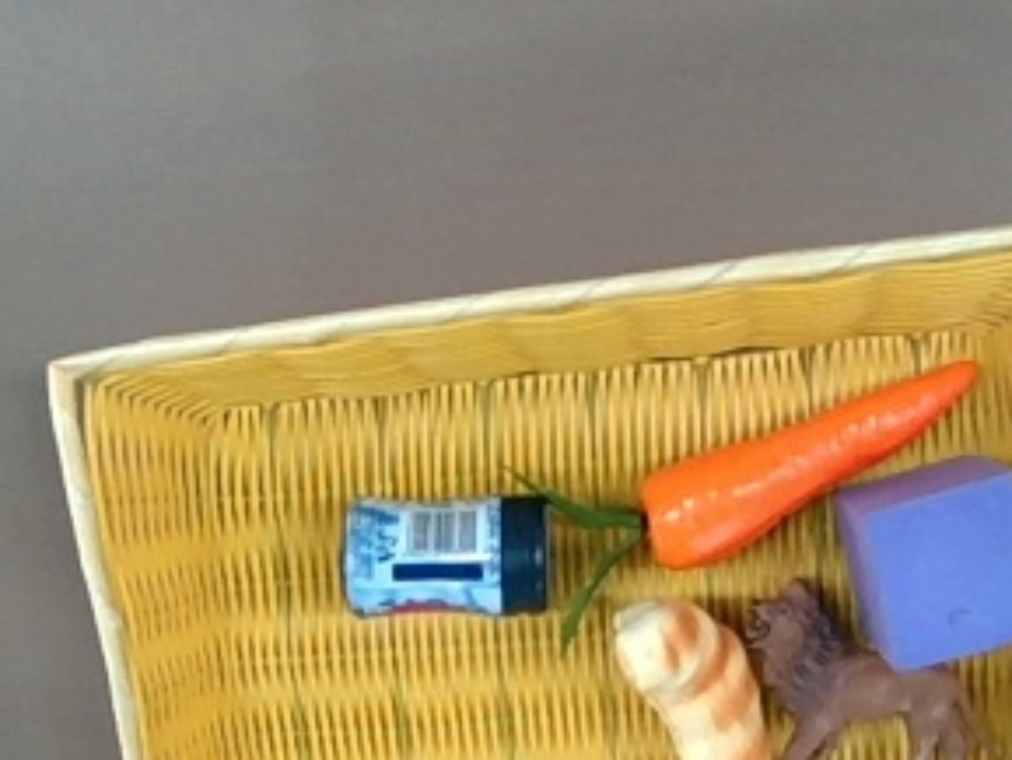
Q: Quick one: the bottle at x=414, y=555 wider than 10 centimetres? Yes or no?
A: no
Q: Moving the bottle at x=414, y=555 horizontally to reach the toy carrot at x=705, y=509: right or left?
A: right
